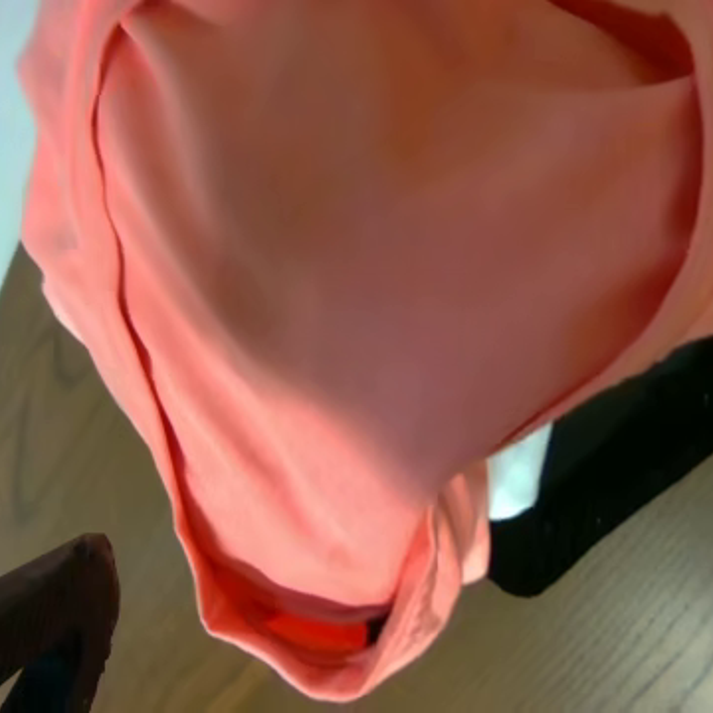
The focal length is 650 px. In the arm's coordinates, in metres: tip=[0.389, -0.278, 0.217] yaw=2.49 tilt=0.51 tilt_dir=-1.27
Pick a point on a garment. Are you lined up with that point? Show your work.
Garment: pixel (638, 436)
Going straight down, the gripper lands at: (634, 367)
Offset right in the picture ~ 0.003 m
Offset up in the picture ~ -0.033 m
Picture right, in the arm's axes = (cos(yaw), sin(yaw)) = (cos(2.49), sin(2.49)) = (-0.795, 0.606)
Picture up, in the arm's axes = (-sin(yaw), cos(yaw)) = (-0.606, -0.795)
Move = offset right * picture right + offset up * picture up = 0.003 * (-0.795, 0.606) + (-0.033) * (-0.606, -0.795) = (0.018, 0.028) m
Target = tip + move = (0.389, -0.278) + (0.018, 0.028) = (0.407, -0.250) m
Distance to move = sqrt(0.018**2 + 0.028**2) = 0.033 m
Lined up (within 0.02 m)? 0.033 >= 0.02, so no
